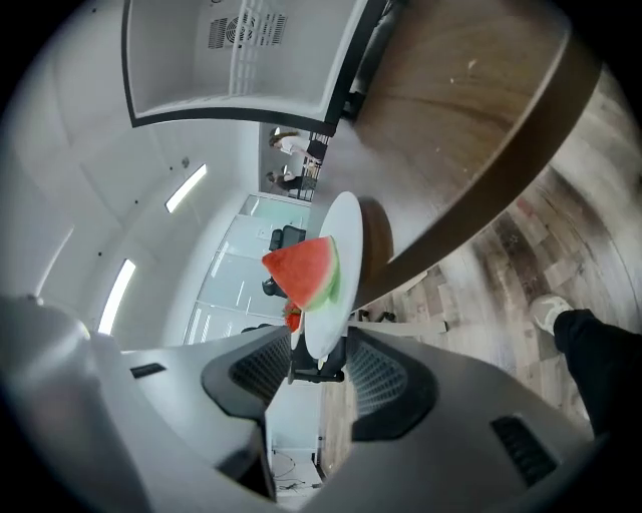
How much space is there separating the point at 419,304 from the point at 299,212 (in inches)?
146.86

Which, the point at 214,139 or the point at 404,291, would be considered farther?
the point at 214,139

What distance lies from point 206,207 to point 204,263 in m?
1.63

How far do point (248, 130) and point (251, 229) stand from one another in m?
2.32

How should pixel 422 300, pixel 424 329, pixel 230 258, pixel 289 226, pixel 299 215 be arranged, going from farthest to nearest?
1. pixel 299 215
2. pixel 230 258
3. pixel 289 226
4. pixel 422 300
5. pixel 424 329

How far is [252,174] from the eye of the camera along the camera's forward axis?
142.43 inches

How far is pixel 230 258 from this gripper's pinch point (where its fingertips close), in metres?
3.31

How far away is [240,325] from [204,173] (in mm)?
2942

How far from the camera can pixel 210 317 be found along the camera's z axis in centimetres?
219.5

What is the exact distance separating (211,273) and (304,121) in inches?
127.06

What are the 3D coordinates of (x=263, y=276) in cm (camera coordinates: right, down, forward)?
(-111.4, 41.0, 285.8)

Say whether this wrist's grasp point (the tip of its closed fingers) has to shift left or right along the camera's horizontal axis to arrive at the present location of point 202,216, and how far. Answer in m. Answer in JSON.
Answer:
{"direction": "left", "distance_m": 2.883}

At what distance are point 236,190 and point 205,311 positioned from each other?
130.47 inches

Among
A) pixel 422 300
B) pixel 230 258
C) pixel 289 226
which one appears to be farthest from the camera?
pixel 230 258

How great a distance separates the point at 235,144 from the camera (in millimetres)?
2896

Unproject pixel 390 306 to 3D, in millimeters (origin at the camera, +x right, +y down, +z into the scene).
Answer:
(673, 487, 1335)

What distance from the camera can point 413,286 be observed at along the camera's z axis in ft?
3.66

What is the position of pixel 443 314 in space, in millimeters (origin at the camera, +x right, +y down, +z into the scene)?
(807, 386, 794)

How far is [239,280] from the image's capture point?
2684 mm

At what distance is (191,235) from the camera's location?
2.80 m

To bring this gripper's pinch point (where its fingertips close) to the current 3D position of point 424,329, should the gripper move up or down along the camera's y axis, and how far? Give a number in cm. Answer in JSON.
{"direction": "down", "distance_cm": 37.1}

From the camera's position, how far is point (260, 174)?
368.7 cm

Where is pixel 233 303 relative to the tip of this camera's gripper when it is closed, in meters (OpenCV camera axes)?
(-1.550, 0.808, 2.335)

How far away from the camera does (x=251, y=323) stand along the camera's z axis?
2356mm

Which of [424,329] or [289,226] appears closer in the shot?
[424,329]

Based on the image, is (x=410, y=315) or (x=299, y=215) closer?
(x=410, y=315)

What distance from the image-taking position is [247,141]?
9.449 ft
